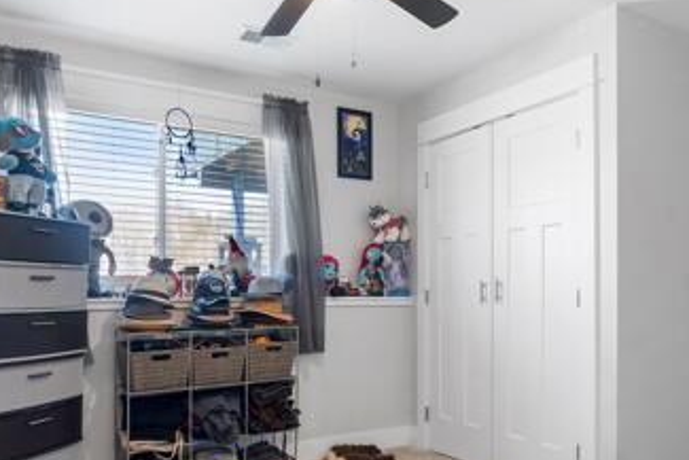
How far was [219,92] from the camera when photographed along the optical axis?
4.01 metres

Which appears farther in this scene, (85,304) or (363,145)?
(363,145)

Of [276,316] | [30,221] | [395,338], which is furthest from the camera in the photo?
[395,338]

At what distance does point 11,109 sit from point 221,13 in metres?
1.12

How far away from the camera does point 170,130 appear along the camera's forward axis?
3.89m

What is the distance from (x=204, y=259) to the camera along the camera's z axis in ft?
13.0

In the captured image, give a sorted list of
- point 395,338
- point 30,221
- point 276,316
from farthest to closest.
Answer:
point 395,338 > point 276,316 > point 30,221

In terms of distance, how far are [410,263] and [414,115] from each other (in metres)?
1.00

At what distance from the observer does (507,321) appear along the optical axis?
3.70 m

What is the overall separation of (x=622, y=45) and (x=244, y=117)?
7.09 ft

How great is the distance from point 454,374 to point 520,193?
120cm

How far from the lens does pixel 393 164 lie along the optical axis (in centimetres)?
464

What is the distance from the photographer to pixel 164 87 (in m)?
3.86

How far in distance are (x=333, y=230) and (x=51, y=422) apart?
2.04 meters

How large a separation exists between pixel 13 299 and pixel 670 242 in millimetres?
2967

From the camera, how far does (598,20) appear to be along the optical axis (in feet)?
10.4

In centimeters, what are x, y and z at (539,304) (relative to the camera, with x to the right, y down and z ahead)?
(102, 39, 349)

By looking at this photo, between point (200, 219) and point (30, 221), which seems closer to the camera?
point (30, 221)

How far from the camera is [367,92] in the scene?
445 cm

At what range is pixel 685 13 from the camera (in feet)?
10.2

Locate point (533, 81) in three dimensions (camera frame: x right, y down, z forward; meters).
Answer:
(1.00, -0.78, 3.51)

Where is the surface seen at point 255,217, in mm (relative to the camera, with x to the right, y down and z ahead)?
(-536, -79, 4146)
